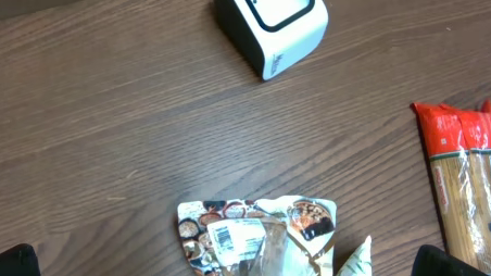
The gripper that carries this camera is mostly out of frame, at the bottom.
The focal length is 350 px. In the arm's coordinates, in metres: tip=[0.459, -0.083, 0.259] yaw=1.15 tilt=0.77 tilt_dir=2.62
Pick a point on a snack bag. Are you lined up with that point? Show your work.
Snack bag: at (257, 243)
Where the gripper would land, going straight down: (192, 257)
Error right in the image: about 0.057 m
Error up in the image: about 0.011 m
Image right, in the arm's axes = (cos(yaw), sin(yaw)) = (cos(1.15), sin(1.15)) = (0.408, 0.913)
Image up, in the arm's axes = (-sin(yaw), cos(yaw)) = (-0.913, 0.408)
Move = error right * image right + error up * image up = 0.057 * (0.408, 0.913) + 0.011 * (-0.913, 0.408) = (0.013, 0.057) m
Goal = tip + move = (0.459, -0.083) + (0.013, 0.057) = (0.472, -0.026) m
Distance to move = sqrt(0.013^2 + 0.057^2) = 0.058 m
Lined up (within 0.02 m)? 0.058 >= 0.02, so no
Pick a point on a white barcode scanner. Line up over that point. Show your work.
White barcode scanner: at (267, 1)
Where the gripper would land, going straight down: (192, 257)
Error right in the image: about 0.066 m
Error up in the image: about 0.241 m
Image right, in the arm's axes = (cos(yaw), sin(yaw)) = (cos(1.15), sin(1.15)) = (0.408, 0.913)
Image up, in the arm's axes = (-sin(yaw), cos(yaw)) = (-0.913, 0.408)
Move = error right * image right + error up * image up = 0.066 * (0.408, 0.913) + 0.241 * (-0.913, 0.408) = (-0.193, 0.159) m
Goal = tip + move = (0.459, -0.083) + (-0.193, 0.159) = (0.266, 0.076) m
Distance to move = sqrt((-0.193)^2 + 0.159^2) = 0.250 m
Lined up before moving (within 0.02 m)? 0.250 >= 0.02, so no
